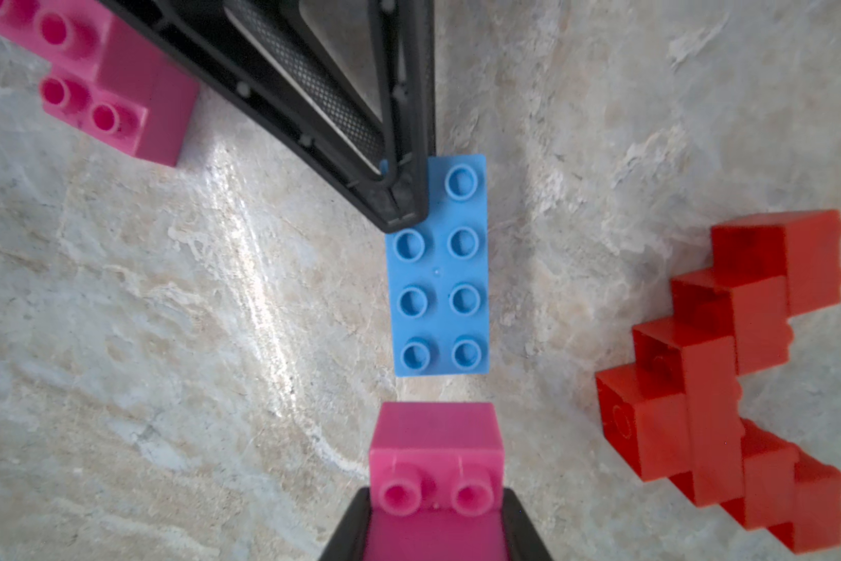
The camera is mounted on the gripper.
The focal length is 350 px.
The true width of the long blue studded plastic brick at column 440, row 267 is 31 millimeters.
Between the square pink plastic brick at column 436, row 443 and the long blue studded plastic brick at column 440, row 267, the nearer to the camera turns out to be the square pink plastic brick.
